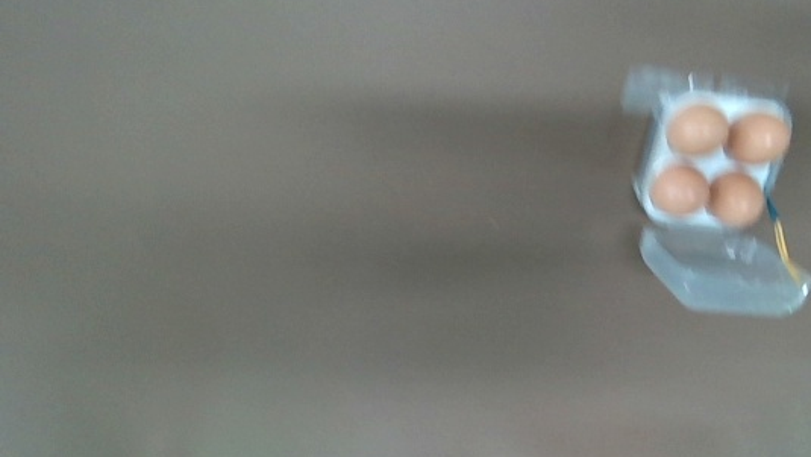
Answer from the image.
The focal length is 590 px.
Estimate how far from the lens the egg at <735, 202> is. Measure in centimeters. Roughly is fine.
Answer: 45
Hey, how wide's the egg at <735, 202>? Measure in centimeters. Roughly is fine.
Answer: 4
